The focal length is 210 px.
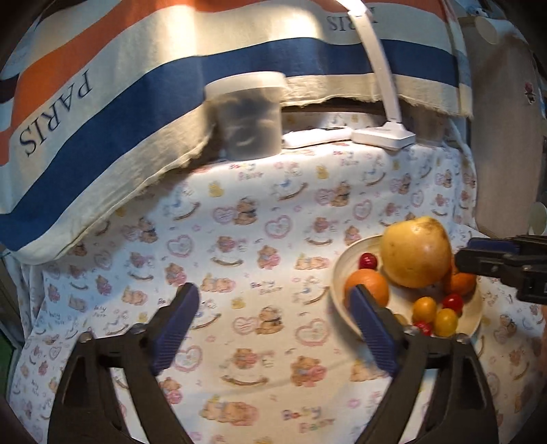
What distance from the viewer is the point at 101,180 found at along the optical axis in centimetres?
16.1

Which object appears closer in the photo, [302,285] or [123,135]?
[123,135]

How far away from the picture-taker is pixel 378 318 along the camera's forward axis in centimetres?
7.7

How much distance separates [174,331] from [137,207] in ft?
0.65

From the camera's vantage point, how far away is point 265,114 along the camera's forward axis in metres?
0.22

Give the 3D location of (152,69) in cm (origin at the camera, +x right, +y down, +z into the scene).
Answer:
(-11.7, -15.6, 13.5)

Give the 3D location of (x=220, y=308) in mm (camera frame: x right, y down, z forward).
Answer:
(-61, 95, 230)

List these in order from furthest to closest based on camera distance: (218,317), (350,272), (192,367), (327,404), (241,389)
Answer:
(350,272)
(218,317)
(192,367)
(241,389)
(327,404)

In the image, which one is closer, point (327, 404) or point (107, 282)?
point (327, 404)

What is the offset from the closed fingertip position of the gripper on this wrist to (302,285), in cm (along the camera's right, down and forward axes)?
(3.7, 3.6, 12.0)

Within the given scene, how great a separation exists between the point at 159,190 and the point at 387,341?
25.1 cm

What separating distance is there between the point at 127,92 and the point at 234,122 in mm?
132

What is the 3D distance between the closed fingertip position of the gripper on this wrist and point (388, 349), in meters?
0.08

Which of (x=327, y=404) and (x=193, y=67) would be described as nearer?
(x=327, y=404)

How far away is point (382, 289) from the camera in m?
0.17

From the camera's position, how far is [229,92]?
0.20 meters

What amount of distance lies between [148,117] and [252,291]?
22.9cm

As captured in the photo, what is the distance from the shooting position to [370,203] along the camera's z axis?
11.51 inches

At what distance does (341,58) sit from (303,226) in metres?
0.32

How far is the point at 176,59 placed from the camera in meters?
0.15

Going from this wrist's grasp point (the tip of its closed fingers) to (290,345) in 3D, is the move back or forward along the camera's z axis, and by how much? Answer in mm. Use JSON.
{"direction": "forward", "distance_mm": 49}

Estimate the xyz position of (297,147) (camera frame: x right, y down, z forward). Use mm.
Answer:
(34, -112, 276)

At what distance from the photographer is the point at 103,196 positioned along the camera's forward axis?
166 mm

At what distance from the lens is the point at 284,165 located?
0.787 feet

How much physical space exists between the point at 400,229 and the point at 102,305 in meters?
0.42

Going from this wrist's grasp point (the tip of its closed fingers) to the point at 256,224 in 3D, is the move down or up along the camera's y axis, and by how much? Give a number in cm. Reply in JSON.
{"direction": "up", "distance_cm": 3.9}

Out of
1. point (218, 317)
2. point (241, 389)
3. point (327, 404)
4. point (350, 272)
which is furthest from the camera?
point (350, 272)
